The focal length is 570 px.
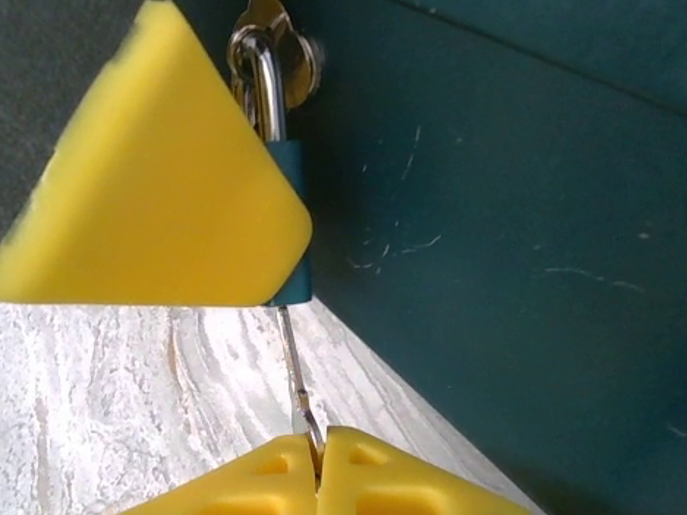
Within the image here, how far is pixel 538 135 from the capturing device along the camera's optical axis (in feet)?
0.21

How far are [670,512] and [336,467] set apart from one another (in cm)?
4.3

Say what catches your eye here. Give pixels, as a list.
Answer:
- padlock (290, 160)

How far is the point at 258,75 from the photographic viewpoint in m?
0.09

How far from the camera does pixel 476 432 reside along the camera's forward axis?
0.09 m

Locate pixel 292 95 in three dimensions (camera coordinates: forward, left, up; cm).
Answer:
(9.4, 0.9, 2.7)

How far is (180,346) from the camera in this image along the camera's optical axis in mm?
200

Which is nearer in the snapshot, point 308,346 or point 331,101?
point 331,101

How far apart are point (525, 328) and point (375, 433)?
0.321ft

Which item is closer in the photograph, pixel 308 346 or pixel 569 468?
pixel 569 468

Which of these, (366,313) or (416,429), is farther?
(416,429)

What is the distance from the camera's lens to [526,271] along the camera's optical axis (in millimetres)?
73

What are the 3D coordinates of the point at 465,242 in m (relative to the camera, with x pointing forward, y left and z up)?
(0.079, -0.017, 0.002)

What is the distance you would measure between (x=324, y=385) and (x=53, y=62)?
138mm

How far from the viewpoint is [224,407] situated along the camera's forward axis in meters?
0.18

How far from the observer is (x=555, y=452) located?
0.08 m

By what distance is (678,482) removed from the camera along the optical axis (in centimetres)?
7.1

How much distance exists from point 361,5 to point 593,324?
0.165 feet
